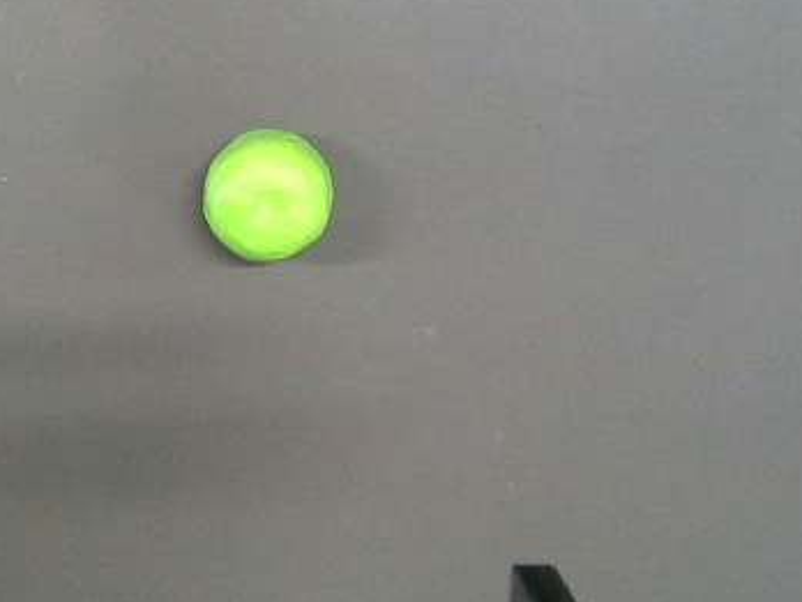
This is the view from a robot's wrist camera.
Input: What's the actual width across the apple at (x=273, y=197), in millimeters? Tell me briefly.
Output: The physical width of the apple at (x=273, y=197) comes out to 78 mm.
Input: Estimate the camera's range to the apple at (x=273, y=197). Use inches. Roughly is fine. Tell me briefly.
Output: The z-distance from the camera to the apple at (x=273, y=197) is 20 in.
